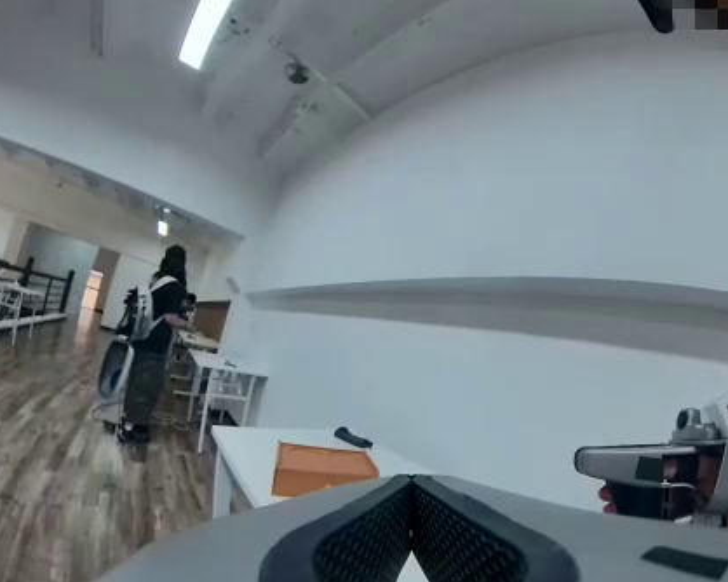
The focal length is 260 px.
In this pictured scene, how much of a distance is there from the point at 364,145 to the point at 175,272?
5.797 ft

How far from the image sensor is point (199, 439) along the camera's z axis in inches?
72.87

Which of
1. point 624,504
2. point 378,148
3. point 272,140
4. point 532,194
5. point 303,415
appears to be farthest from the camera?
point 272,140

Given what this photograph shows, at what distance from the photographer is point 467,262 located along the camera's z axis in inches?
37.47

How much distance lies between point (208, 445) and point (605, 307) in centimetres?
290.5

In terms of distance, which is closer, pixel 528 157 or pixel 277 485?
pixel 277 485

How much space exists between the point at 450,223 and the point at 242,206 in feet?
9.175

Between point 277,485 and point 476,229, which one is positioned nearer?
point 277,485

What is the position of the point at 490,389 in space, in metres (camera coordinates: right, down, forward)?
(0.466, 0.357, 0.849)

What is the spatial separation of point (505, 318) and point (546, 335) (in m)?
0.172

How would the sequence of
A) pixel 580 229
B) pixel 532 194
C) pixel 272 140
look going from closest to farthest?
pixel 580 229 < pixel 532 194 < pixel 272 140

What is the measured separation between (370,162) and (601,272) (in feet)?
5.426

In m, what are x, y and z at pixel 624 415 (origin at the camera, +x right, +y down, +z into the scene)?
(0.774, 0.340, 0.490)

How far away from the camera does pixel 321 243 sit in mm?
1908

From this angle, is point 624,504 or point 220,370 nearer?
point 624,504

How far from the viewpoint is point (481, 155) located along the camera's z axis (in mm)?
1119

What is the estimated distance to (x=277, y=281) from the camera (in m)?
2.274

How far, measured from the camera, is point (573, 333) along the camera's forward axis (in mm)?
705

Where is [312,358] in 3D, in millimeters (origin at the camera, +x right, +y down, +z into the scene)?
(-363, 453, 1782)

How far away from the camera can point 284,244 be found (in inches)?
97.55

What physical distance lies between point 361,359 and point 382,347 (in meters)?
0.163

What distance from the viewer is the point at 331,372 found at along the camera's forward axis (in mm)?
1578

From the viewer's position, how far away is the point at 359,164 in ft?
6.470
